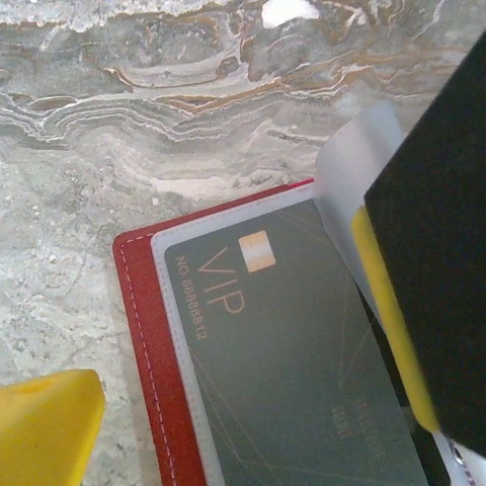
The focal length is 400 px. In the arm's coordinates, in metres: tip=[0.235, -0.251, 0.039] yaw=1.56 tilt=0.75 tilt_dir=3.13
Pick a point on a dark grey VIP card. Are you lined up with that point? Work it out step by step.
Dark grey VIP card: at (290, 365)
Where the gripper would land if lowered straight down: (300, 390)
Offset right in the image ~ -0.003 m
Offset up in the image ~ 0.006 m
Image right, in the arm's axes = (cos(yaw), sin(yaw)) = (cos(1.56), sin(1.56)) = (0.011, 1.000)
Image up, in the arm's axes = (-sin(yaw), cos(yaw)) = (-1.000, 0.011)
Move = offset right * image right + offset up * image up = -0.003 * (0.011, 1.000) + 0.006 * (-1.000, 0.011) = (-0.006, -0.003) m
Target = tip + move = (0.235, -0.251) + (-0.006, -0.003) = (0.229, -0.254) m
Distance to move = sqrt((-0.006)**2 + (-0.003)**2) = 0.007 m
Lined up (within 0.02 m)? 0.007 < 0.02, so yes
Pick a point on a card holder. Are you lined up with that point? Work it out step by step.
Card holder: at (142, 305)
Where the gripper would land if lowered straight down: (300, 390)
Offset right in the image ~ -0.047 m
Offset up in the image ~ 0.023 m
Image right, in the arm's axes = (cos(yaw), sin(yaw)) = (cos(1.56), sin(1.56)) = (0.011, 1.000)
Image up, in the arm's axes = (-sin(yaw), cos(yaw)) = (-1.000, 0.011)
Move = offset right * image right + offset up * image up = -0.047 * (0.011, 1.000) + 0.023 * (-1.000, 0.011) = (-0.024, -0.047) m
Target = tip + move = (0.235, -0.251) + (-0.024, -0.047) = (0.211, -0.298) m
Distance to move = sqrt((-0.024)**2 + (-0.047)**2) = 0.053 m
Lined up (within 0.02 m)? 0.053 >= 0.02, so no
